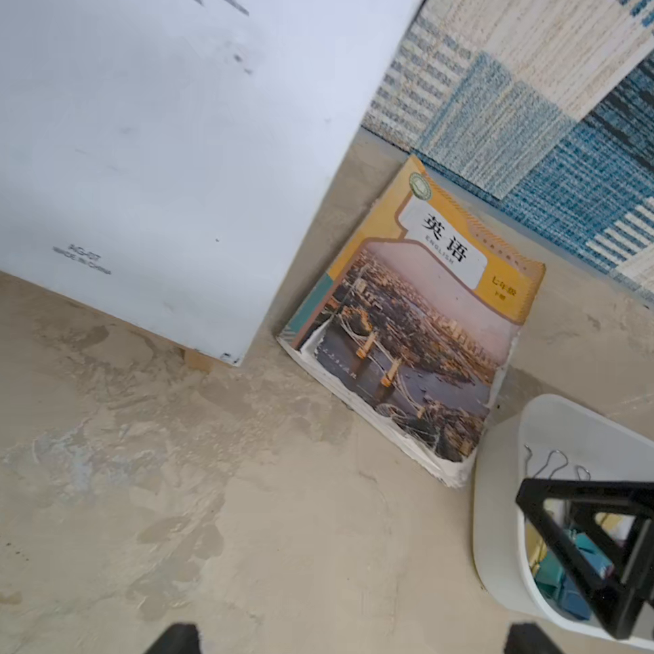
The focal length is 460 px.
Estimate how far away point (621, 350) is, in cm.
55.3
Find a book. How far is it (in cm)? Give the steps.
Position in the image: (403, 327)
Edge pixels: (339, 252), (504, 376)
Size in the image = √((504 − 339)² + (376 − 252)²) = 206 px
Physical size ≈ 18.1 cm
Depth = focal length × physical size ÷ size in the image = 460 × 18.1 ÷ 206 = 40.4 cm
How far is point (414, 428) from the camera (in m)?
0.353
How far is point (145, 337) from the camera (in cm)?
29.3
